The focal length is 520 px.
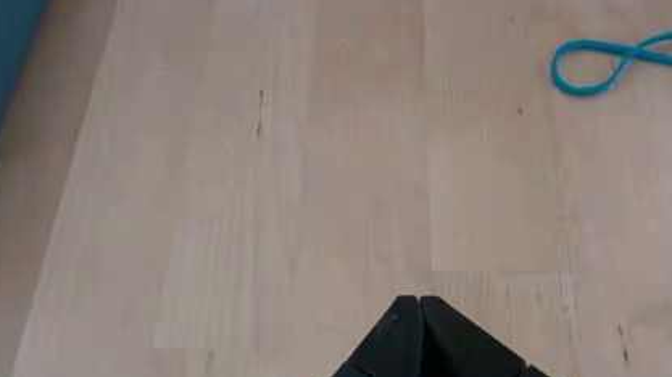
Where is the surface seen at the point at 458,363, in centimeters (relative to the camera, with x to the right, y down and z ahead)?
(1.8, 2.5, 7.2)

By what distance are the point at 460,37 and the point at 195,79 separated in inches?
4.39

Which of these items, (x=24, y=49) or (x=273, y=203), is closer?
(x=273, y=203)

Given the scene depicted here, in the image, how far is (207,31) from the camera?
0.773ft

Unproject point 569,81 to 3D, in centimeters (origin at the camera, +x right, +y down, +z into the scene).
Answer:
(9.2, -4.2, 20.6)

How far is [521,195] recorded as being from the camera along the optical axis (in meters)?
0.184

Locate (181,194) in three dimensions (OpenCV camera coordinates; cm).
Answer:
(-5.8, 0.2, 19.8)

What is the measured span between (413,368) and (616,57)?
0.619 feet

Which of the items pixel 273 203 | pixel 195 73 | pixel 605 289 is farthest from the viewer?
pixel 195 73

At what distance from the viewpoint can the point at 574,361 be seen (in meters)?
0.155

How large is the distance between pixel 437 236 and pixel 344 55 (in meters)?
0.089

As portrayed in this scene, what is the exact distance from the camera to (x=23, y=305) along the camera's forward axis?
183 mm

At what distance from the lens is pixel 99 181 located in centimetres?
20.4

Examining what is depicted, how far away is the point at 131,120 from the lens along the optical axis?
216mm

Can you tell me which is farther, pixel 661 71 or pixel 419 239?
pixel 661 71

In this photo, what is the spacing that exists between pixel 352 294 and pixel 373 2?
0.132 m

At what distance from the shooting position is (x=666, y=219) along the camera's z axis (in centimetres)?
17.5

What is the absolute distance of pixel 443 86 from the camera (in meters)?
0.210

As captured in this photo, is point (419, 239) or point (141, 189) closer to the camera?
point (419, 239)

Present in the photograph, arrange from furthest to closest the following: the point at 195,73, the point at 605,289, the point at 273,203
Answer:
the point at 195,73, the point at 273,203, the point at 605,289

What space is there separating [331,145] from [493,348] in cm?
13.4

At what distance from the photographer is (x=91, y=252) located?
19.0cm

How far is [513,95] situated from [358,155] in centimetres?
6.6
